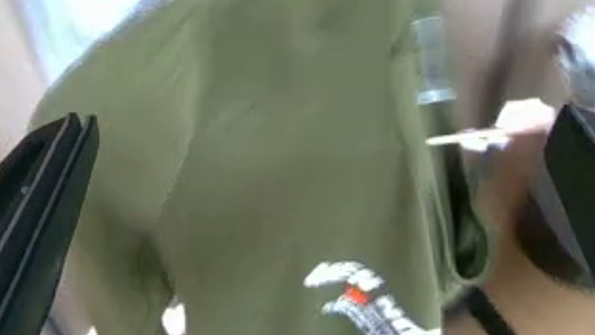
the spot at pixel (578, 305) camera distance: 1.35 m.
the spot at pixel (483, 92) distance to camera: 1.32 m.
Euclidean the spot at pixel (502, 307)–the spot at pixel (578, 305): 0.16 m.
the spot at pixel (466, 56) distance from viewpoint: 1.18 m.
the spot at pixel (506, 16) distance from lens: 1.18 m.
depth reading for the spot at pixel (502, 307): 1.34 m.
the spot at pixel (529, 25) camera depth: 1.25 m.
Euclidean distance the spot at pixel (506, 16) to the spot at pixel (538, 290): 0.60 m.
